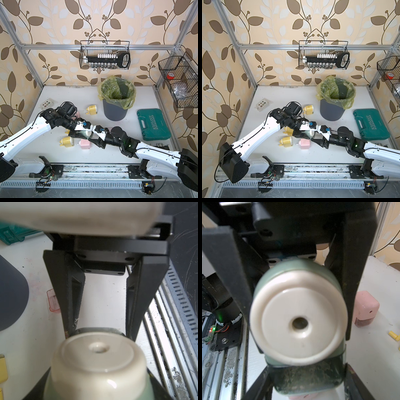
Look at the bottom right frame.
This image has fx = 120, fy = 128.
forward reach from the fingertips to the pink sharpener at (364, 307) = 21.1 centimeters
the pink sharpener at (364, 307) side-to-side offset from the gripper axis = right by 14.4 centimeters
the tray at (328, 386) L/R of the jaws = right
